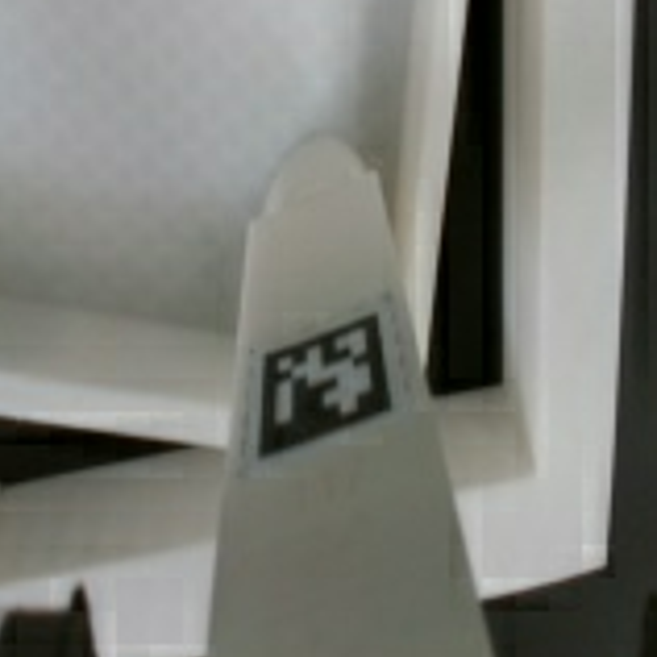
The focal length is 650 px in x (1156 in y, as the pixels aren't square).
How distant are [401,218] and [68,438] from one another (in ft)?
0.344

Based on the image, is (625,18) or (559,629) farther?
(559,629)

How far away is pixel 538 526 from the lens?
6.91 inches

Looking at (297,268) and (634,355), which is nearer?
(297,268)

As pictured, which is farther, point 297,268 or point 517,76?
point 517,76

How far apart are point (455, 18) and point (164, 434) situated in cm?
9.7

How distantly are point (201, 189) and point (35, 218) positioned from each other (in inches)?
1.76

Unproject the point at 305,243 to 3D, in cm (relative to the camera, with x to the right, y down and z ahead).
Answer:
(-0.5, -1.0, 13.9)

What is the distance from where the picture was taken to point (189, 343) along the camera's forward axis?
0.606 ft

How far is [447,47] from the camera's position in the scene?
0.160 m

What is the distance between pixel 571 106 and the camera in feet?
0.489

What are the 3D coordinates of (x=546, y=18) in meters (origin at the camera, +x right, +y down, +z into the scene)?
(0.048, -0.039, 0.145)

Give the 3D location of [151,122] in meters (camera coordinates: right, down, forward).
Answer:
(-0.047, -0.031, 0.173)

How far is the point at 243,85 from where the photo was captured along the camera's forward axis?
17.2 centimetres

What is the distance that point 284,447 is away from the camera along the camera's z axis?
0.100m

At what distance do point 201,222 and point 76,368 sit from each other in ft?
0.130

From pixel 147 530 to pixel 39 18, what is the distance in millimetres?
80

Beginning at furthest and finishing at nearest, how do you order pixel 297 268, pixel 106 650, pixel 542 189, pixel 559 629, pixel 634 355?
pixel 559 629 > pixel 634 355 > pixel 106 650 > pixel 542 189 > pixel 297 268

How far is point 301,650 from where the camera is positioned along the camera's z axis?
78 millimetres

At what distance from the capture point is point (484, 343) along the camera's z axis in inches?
7.67

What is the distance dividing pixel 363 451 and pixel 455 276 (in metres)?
0.102

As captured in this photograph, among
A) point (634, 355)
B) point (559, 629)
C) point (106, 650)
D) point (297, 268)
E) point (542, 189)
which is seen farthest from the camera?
point (559, 629)

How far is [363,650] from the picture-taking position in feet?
0.249
